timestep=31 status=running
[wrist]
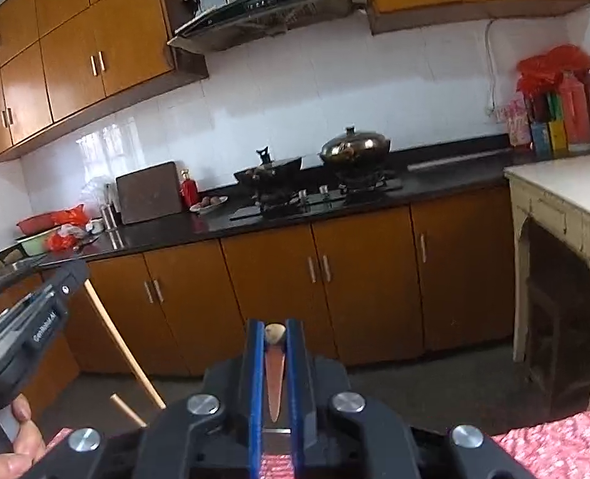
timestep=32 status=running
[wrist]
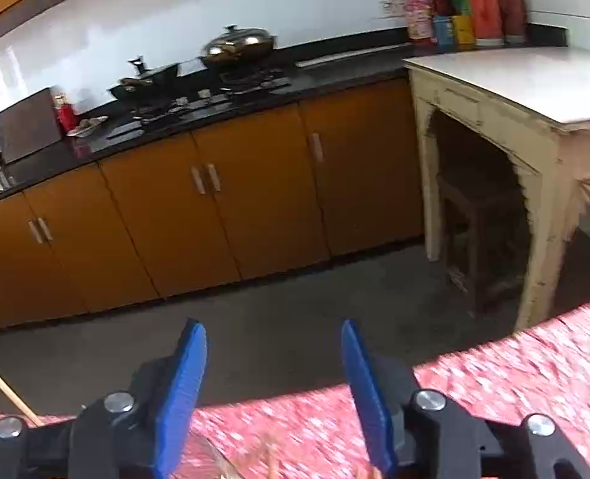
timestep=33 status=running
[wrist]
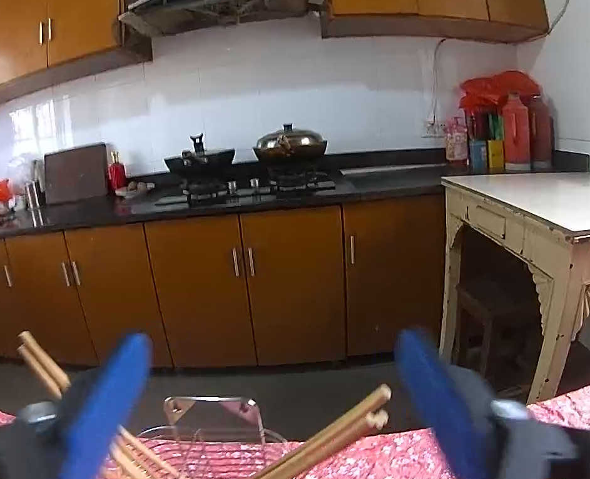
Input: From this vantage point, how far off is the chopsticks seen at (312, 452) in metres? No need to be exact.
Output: Approximately 0.2m.
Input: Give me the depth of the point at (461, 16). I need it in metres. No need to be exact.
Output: Approximately 1.4m.
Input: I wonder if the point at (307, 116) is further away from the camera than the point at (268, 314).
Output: Yep.
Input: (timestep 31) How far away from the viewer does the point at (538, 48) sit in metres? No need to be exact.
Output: Approximately 1.5m.
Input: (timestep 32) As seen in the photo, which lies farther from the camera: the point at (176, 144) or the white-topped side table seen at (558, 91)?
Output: The point at (176, 144).
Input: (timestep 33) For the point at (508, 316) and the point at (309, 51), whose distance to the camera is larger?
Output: The point at (309, 51).
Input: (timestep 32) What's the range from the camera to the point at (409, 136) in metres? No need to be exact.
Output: Approximately 1.3m.
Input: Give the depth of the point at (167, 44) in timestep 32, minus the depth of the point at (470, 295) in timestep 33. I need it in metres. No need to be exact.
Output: 0.4m.
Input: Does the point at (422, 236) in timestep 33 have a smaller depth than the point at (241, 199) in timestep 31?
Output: Yep.
